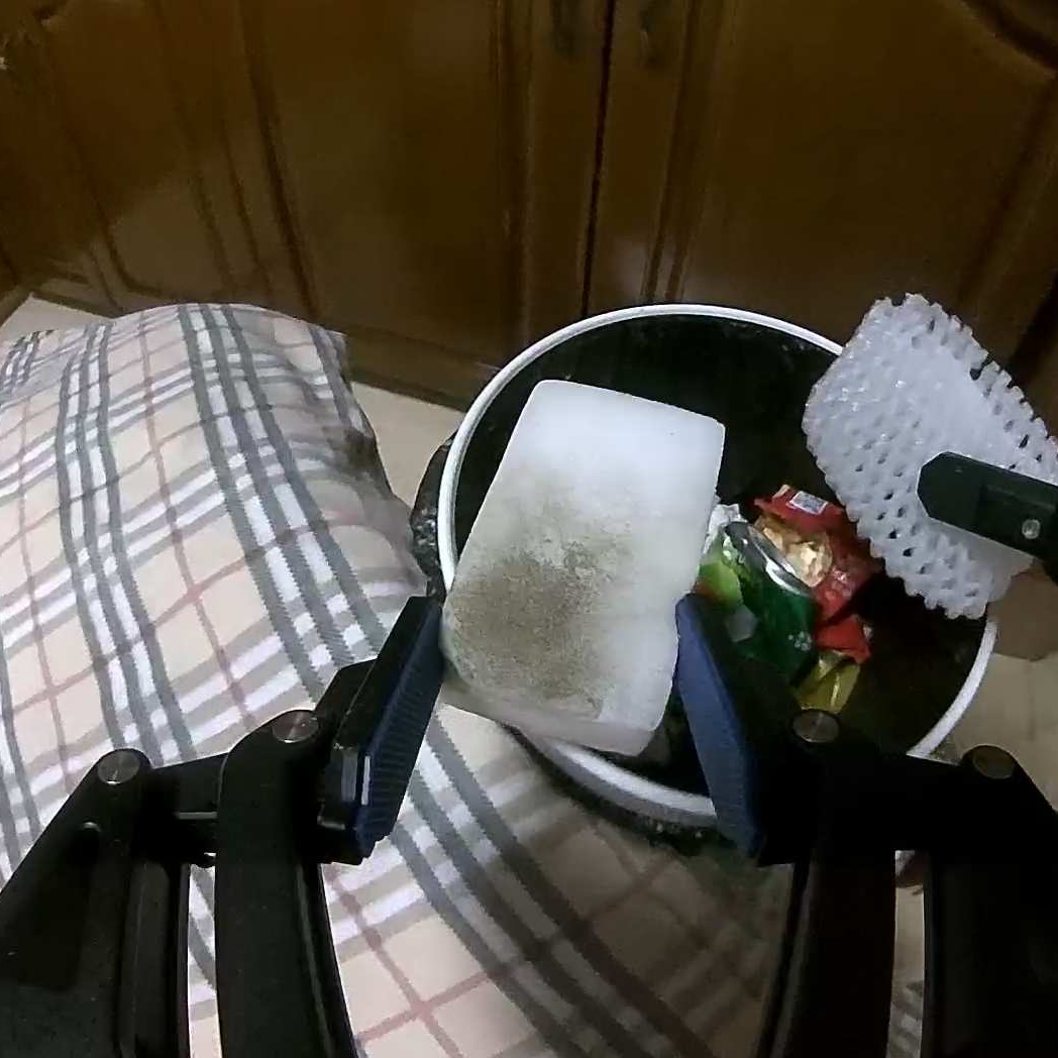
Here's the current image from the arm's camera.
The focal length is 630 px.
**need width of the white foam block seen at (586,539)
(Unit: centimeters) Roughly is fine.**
Roughly 4 centimeters.

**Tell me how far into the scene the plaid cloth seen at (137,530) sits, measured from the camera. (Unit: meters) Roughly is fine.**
Roughly 0.20 meters.

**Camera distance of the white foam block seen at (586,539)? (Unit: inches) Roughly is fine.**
Roughly 5 inches.

